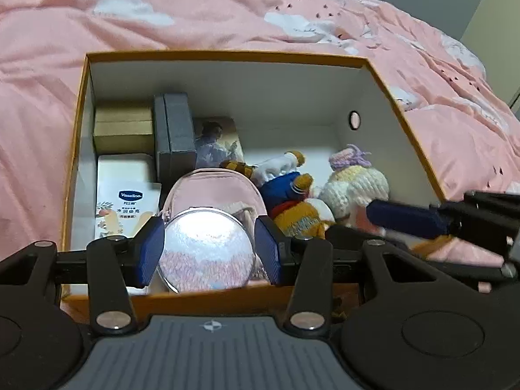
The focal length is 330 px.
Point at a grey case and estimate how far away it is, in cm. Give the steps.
Pixel: (176, 128)
Endpoints: (171, 93), (176, 180)
Span in pixels = √((176 - 171)² + (180 - 93)²) = 87 px
Actual span ≈ 8.3 cm
Depth = focal length · actual span / span in pixels = 330 · 8.3 / 87 = 31.5 cm
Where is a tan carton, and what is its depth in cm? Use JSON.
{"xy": [121, 130], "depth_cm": 30.2}
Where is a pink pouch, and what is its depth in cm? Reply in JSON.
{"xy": [214, 189], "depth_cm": 28.1}
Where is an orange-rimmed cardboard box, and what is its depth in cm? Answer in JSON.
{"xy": [228, 54], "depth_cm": 30.3}
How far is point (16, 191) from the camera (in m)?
0.225
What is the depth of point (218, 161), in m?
0.334
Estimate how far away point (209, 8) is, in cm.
54.5
